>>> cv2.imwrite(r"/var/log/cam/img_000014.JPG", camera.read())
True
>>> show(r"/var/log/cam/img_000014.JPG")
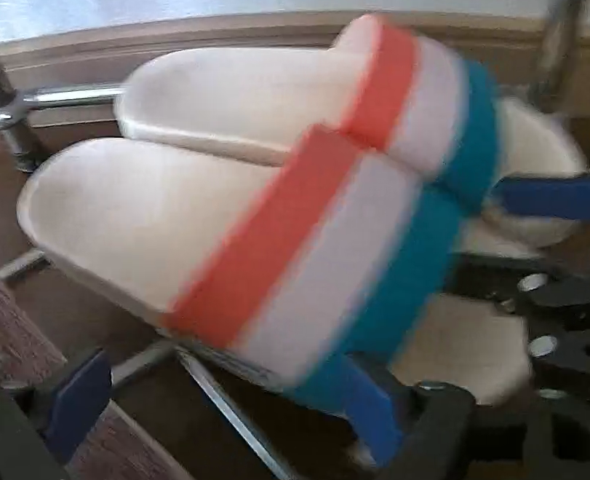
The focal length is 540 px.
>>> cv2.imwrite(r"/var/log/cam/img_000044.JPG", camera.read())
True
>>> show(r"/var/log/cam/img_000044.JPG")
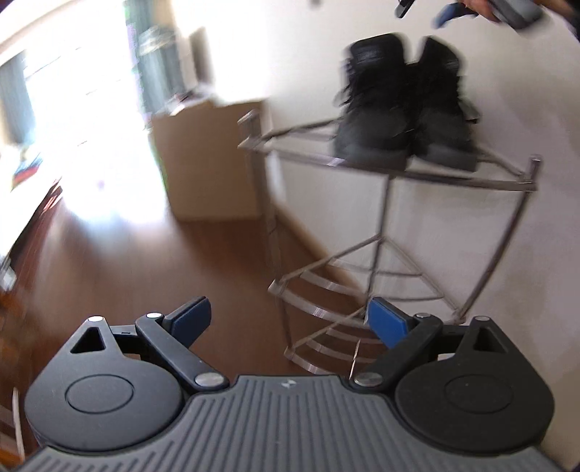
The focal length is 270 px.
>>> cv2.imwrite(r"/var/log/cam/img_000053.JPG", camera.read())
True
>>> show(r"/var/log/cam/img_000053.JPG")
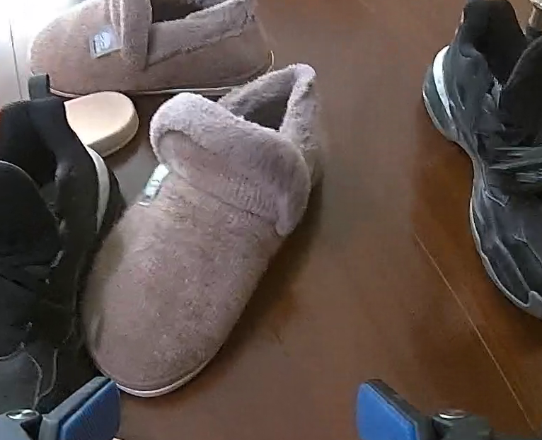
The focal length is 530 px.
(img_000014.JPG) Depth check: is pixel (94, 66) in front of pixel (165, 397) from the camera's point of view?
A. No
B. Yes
A
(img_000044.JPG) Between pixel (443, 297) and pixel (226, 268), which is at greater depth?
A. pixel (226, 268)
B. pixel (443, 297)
A
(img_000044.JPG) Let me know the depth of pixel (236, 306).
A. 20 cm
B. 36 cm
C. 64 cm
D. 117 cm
D
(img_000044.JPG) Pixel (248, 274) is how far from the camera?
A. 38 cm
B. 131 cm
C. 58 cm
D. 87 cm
B
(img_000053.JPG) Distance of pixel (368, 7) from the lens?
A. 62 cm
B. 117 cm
A
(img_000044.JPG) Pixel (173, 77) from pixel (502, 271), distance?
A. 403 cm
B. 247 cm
A
